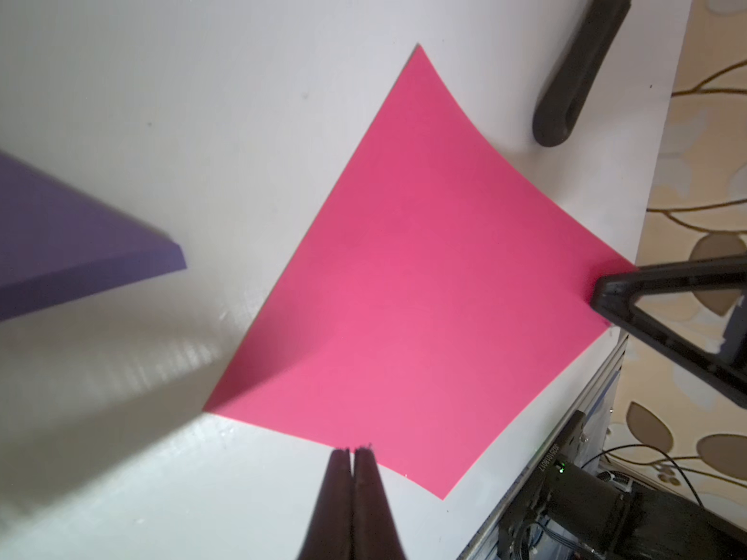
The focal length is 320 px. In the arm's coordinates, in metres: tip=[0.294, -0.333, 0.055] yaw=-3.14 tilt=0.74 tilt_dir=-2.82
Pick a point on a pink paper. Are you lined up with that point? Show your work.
Pink paper: at (425, 316)
Spot straight below the gripper: (287, 405)
Offset right in the image ≈ 0.068 m
Offset up in the image ≈ 0.021 m
Image right, in the arm's axes = (cos(yaw), sin(yaw)) = (cos(-3.14), sin(-3.14)) = (-1.000, -0.002)
Image up, in the arm's axes = (-sin(yaw), cos(yaw)) = (0.002, -1.000)
Move = offset right * image right + offset up * image up = 0.068 * (-1.000, -0.002) + 0.021 * (0.002, -1.000) = (-0.068, -0.021) m
New position = tip + move = (0.294, -0.333) + (-0.068, -0.021) = (0.226, -0.354) m
Length of the move = sqrt((-0.068)^2 + (-0.021)^2) = 0.071 m
Lined up (within 0.02 m)? 0.071 >= 0.02, so no
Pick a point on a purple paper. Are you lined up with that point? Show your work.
Purple paper: at (8, 245)
Spot straight below the gripper: (287, 405)
Offset right in the image ≈ -0.063 m
Offset up in the image ≈ 0.064 m
Image right, in the arm's axes = (cos(yaw), sin(yaw)) = (cos(-3.14), sin(-3.14)) = (-1.000, -0.002)
Image up, in the arm's axes = (-sin(yaw), cos(yaw)) = (0.002, -1.000)
Move = offset right * image right + offset up * image up = -0.063 * (-1.000, -0.002) + 0.064 * (0.002, -1.000) = (0.063, -0.064) m
New position = tip + move = (0.294, -0.333) + (0.063, -0.064) = (0.357, -0.397) m
Length of the move = sqrt(0.063^2 + (-0.064)^2) = 0.090 m
Lined up (within 0.02 m)? 0.090 >= 0.02, so no
